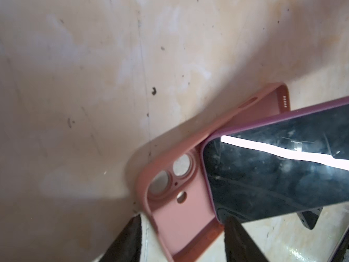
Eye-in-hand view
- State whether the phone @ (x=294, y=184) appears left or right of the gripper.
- Right
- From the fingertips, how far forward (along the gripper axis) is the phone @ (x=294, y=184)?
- 28 mm
